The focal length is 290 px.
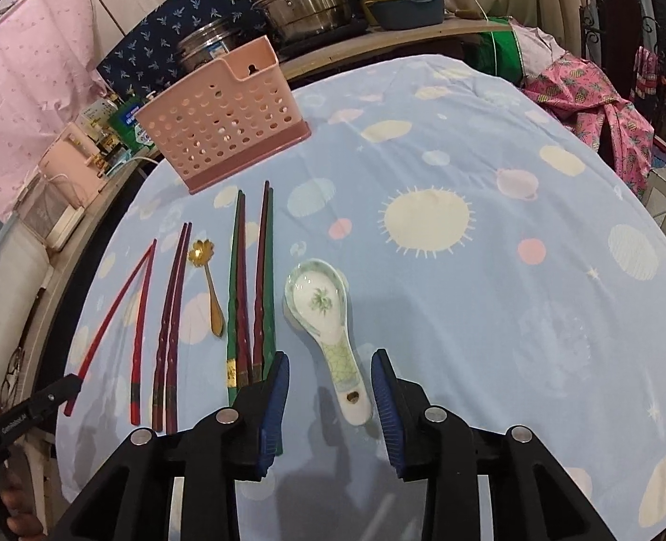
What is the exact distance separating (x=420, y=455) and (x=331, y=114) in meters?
0.39

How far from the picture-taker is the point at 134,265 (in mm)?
322

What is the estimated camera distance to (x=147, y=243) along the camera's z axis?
0.34 metres

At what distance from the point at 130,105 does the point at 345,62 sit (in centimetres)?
61.5

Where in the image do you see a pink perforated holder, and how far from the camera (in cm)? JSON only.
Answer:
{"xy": [223, 121], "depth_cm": 29.8}

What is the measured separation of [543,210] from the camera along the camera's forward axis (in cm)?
16.3

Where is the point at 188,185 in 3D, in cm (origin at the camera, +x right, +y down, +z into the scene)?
(-19.8, -11.9, 35.8)

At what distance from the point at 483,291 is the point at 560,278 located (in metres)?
0.05

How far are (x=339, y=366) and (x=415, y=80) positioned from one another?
40.8 centimetres

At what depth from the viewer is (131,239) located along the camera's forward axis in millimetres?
370

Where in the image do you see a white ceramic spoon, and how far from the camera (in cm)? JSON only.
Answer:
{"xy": [322, 301], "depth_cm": 17.9}

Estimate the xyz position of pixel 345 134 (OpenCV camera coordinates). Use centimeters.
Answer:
(1.4, -15.0, 30.0)

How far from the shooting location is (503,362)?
12.5 centimetres

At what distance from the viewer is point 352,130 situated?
0.988 ft

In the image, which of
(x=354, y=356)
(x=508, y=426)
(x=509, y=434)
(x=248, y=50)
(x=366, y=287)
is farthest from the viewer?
(x=248, y=50)

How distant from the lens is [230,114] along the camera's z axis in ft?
0.97

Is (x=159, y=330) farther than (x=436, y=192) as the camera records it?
Yes

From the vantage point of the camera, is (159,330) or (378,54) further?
(378,54)

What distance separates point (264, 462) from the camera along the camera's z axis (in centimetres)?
6.3
